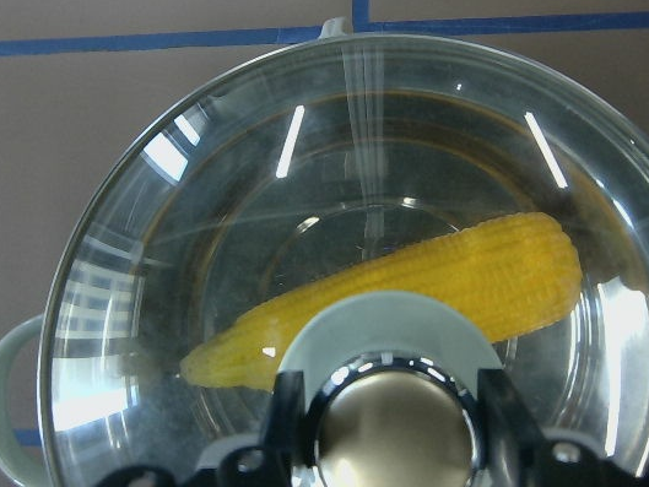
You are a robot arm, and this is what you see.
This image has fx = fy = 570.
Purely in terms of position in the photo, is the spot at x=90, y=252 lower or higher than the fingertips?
higher

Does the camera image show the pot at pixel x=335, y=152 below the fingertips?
no

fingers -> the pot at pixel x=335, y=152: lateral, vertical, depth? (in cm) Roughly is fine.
2 to the left; 7 up; 10 forward

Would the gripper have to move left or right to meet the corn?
right

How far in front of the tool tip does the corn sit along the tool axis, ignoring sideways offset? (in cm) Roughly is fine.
8

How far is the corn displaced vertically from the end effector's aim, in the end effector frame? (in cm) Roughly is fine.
2 up

